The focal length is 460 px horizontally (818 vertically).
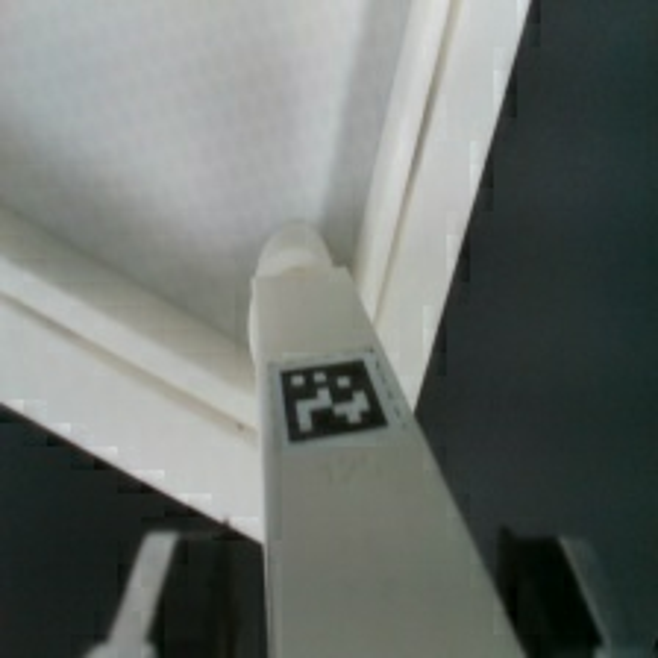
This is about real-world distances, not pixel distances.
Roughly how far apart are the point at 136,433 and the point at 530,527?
175 mm

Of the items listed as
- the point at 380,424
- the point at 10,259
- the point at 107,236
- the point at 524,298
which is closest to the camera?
the point at 380,424

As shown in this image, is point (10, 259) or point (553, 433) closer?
point (10, 259)

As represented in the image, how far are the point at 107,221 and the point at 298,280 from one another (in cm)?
8.6

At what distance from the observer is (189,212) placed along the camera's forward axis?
0.576 feet

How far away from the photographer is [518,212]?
192 millimetres

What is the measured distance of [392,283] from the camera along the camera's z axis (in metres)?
0.162

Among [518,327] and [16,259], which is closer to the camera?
[16,259]

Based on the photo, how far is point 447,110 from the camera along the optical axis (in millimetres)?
153

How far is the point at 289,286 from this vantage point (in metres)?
0.129

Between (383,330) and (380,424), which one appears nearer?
(380,424)

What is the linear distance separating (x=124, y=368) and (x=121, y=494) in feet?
0.172

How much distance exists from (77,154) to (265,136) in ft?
0.221

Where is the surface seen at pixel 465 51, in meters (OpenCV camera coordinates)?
(0.042, -0.049, 0.150)

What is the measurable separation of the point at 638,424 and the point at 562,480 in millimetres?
38

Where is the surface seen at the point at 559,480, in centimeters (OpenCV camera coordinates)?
(10.5, 4.1, 21.7)

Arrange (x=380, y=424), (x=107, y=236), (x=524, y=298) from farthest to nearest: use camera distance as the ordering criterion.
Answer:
(x=524, y=298), (x=107, y=236), (x=380, y=424)

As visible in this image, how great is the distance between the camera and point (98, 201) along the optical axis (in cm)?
17.2

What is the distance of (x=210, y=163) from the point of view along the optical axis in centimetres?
17.4

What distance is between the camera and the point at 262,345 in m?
0.108

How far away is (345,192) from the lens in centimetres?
18.0

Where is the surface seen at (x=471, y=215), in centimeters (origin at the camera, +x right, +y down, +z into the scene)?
(5.6, -2.5, 19.0)

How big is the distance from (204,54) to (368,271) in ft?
0.242
